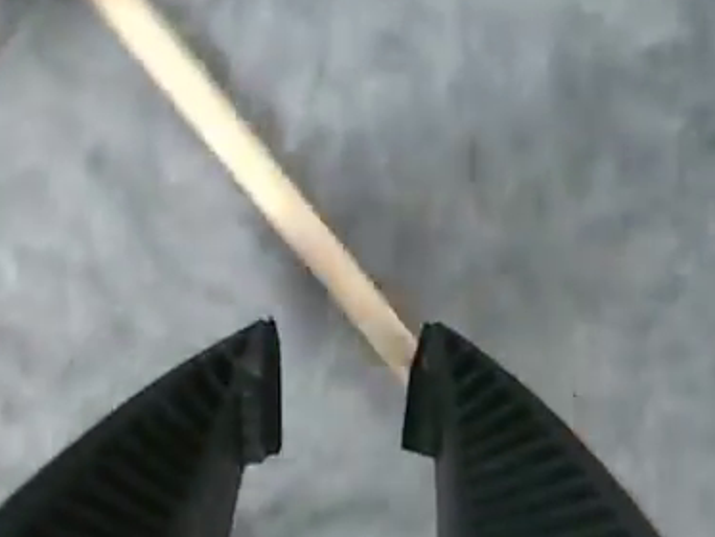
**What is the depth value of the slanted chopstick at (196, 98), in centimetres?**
It's 11.8 cm away.

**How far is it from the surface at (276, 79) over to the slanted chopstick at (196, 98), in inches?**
About 0.5 in apart.

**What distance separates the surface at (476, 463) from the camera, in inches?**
Looks like 3.9 in.

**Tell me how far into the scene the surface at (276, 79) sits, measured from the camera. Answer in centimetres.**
11.9 cm or so.

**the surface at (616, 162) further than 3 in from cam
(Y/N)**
Y

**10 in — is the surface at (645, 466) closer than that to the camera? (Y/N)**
Y

